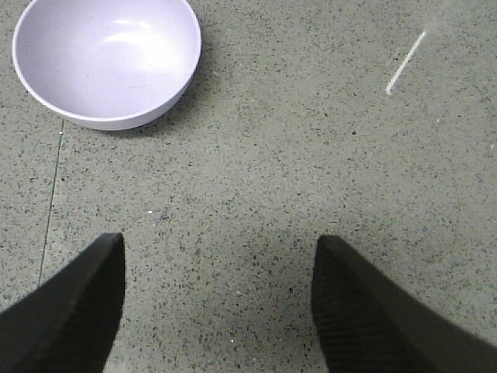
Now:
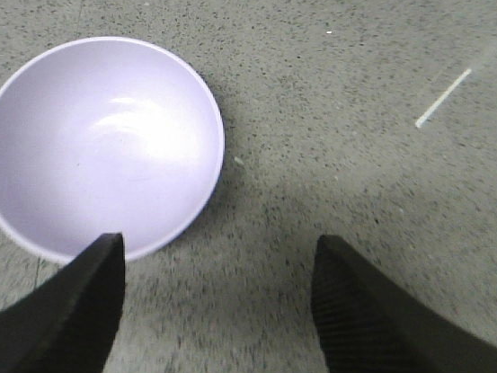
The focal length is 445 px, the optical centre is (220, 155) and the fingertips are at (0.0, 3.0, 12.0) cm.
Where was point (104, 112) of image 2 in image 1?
[111, 31]
